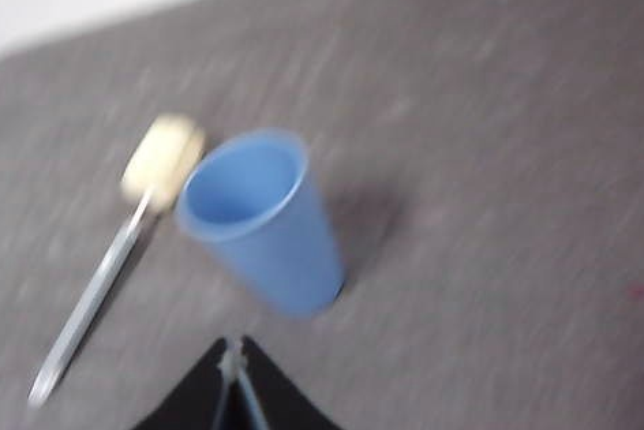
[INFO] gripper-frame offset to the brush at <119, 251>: 3.8 inches left; 5.1 inches down; 14.3 inches forward.
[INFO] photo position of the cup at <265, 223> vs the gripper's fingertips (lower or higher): Higher.
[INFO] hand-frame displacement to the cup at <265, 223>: 0.7 inches right; 1.6 inches down; 7.5 inches forward.
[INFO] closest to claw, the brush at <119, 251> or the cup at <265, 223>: The cup.
